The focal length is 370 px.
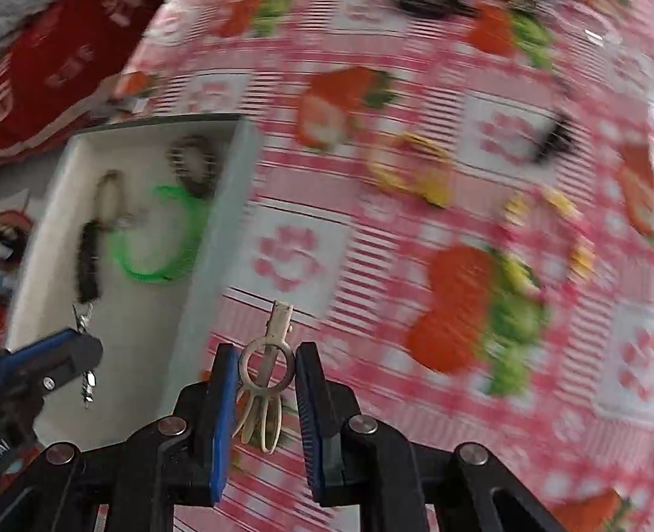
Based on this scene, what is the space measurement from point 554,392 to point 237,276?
0.713 ft

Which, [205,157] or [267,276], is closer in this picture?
[267,276]

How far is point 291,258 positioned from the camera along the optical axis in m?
0.238

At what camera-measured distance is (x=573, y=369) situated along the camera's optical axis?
179mm

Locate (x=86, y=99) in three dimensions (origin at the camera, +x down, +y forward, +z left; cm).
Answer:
(-56.7, 94.8, 77.8)

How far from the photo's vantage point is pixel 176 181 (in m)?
0.271

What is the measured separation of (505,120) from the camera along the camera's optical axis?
0.228 meters

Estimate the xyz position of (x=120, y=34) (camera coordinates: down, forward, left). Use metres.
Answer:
(-0.657, 0.763, 0.545)

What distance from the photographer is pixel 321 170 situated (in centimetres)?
24.9

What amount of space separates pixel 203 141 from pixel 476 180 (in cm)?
20.3

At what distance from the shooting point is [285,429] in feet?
0.687

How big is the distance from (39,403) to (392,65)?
31.5cm

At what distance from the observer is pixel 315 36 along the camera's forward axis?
0.944 feet

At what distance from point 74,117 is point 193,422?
4.517ft

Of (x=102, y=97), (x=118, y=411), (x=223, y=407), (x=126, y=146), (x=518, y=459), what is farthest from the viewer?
(x=102, y=97)

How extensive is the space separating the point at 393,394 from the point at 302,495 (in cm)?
8.5

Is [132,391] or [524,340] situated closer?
[524,340]

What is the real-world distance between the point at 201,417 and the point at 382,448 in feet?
0.132

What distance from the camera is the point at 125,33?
0.762 m

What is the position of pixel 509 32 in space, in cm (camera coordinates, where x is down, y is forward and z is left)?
(-19.6, 24.5, -16.8)

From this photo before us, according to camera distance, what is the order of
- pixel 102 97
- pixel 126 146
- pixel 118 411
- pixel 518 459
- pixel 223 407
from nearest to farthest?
pixel 223 407 → pixel 518 459 → pixel 118 411 → pixel 126 146 → pixel 102 97

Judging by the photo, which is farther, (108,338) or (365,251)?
(108,338)

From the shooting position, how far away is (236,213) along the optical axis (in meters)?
0.243
